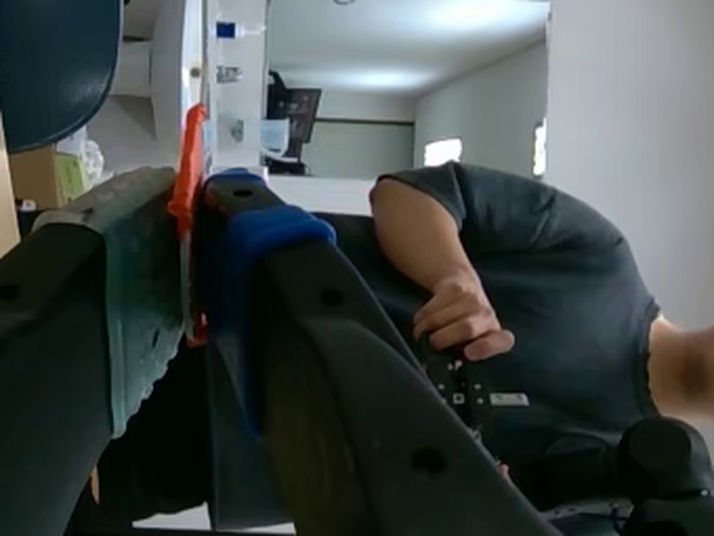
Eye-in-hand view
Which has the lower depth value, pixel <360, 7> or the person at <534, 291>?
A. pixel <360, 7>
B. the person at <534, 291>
B

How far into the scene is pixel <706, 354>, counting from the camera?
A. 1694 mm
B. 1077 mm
B

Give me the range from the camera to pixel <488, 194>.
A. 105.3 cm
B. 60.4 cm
A

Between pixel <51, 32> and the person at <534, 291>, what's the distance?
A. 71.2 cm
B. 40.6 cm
A

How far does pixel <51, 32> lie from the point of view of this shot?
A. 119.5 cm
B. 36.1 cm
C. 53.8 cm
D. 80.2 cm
C

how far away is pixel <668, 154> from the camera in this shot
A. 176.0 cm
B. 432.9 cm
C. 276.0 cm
C

